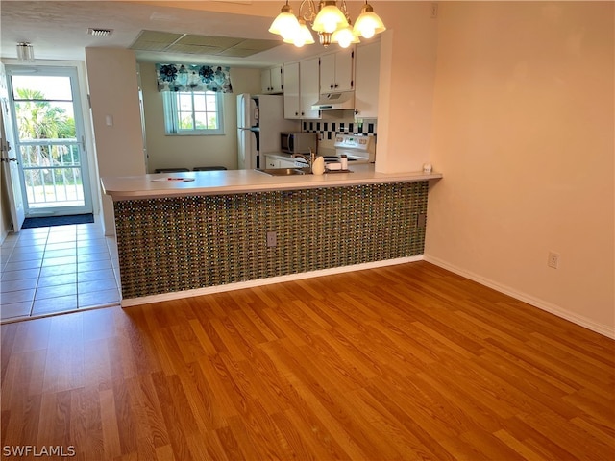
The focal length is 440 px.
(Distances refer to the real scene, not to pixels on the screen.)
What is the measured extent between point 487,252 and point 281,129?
3.63 m

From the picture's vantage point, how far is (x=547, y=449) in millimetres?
1802

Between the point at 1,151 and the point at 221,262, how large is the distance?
330cm

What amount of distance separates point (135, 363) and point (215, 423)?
733mm

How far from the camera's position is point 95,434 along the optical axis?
1.87 metres

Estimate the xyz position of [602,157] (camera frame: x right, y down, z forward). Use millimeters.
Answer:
(1786, -439, 2648)

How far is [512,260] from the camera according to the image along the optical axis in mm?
3328

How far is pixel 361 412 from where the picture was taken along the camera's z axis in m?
2.03

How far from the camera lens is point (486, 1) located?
3236 millimetres

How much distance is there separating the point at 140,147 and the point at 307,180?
248 cm

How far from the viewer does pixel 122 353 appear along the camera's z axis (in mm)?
2525

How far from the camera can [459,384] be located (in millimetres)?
2248

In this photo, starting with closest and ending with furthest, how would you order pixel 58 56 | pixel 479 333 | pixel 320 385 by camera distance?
pixel 320 385, pixel 479 333, pixel 58 56

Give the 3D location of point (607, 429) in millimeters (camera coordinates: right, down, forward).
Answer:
(1313, 872, 1916)

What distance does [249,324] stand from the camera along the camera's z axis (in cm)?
291

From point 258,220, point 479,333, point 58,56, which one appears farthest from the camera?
point 58,56

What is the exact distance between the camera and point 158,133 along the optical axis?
6555mm

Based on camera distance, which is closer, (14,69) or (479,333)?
(479,333)

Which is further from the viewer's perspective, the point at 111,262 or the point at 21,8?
the point at 111,262

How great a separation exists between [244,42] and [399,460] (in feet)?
13.1

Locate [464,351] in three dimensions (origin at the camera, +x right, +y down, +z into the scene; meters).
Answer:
(0.92, 0.71, 2.58)

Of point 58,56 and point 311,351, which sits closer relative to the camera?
point 311,351

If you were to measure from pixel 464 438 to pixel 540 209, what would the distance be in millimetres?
1856
